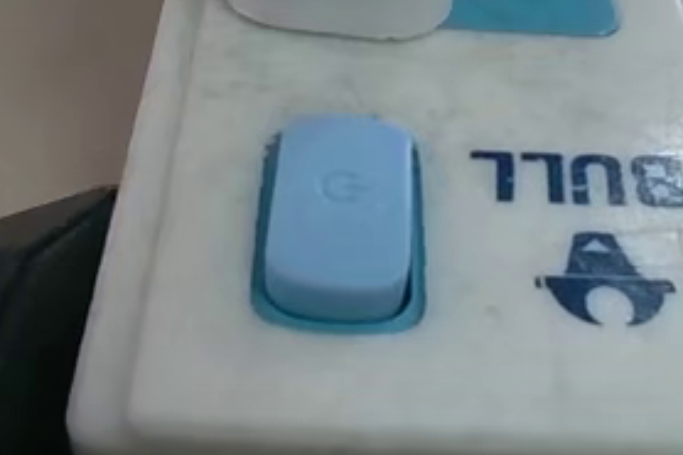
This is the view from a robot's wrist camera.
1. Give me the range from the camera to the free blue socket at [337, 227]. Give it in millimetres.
74 millimetres
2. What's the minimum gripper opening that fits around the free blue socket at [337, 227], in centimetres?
1.1 centimetres
